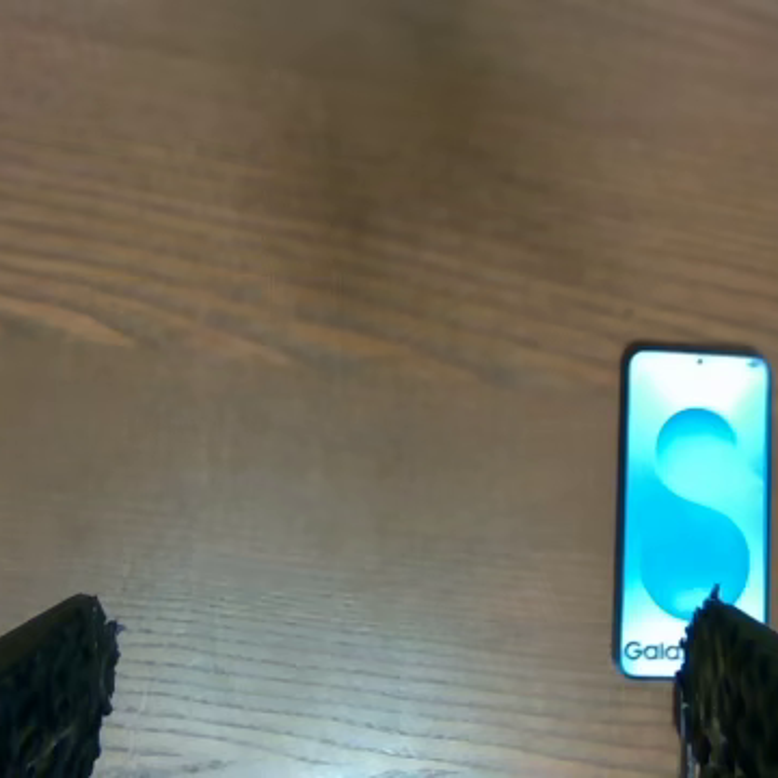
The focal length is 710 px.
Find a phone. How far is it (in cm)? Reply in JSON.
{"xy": [694, 390], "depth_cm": 34.1}
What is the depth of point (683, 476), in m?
0.34
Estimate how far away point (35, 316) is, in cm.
31.4
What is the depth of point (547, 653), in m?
0.33
